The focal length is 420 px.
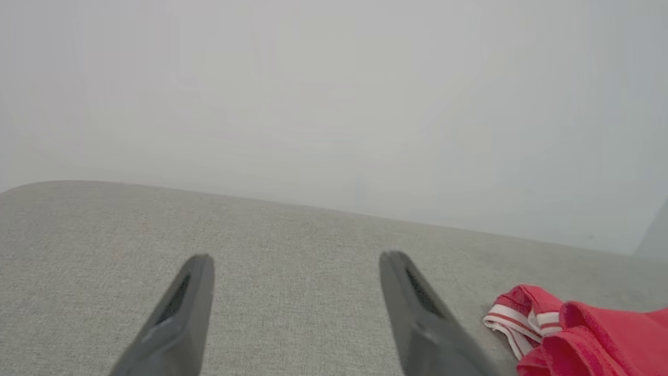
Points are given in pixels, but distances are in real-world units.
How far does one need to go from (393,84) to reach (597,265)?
352 millimetres

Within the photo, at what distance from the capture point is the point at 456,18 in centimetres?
60.6

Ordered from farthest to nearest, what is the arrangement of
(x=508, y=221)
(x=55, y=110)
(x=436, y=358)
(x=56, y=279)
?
(x=508, y=221) → (x=55, y=110) → (x=56, y=279) → (x=436, y=358)

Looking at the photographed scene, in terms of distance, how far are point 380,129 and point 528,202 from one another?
298 millimetres

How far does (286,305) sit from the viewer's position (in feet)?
1.07

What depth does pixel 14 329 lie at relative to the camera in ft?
0.85

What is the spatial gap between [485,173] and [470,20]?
0.795 ft

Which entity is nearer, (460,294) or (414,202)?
(460,294)

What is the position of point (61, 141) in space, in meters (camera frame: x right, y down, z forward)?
(-0.414, -0.072, 0.601)

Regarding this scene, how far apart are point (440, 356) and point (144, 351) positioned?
5.1 centimetres

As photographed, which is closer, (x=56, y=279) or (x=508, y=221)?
(x=56, y=279)

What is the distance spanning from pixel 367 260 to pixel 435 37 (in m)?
0.37

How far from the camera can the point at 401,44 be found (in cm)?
61.2

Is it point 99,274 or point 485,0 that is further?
point 485,0

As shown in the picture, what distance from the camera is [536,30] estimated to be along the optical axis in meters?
0.63

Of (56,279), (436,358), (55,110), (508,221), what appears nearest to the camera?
(436,358)

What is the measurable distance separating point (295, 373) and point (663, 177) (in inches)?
30.94

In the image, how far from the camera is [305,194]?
68.6 cm

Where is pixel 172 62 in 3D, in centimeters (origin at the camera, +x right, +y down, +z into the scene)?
(-22.9, -17.9, 58.0)

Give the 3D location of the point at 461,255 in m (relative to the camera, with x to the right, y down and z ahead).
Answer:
(0.135, 0.072, 0.461)

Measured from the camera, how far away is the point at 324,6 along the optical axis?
577 mm

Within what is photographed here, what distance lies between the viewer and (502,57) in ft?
2.09

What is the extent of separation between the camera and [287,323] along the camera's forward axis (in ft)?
1.01
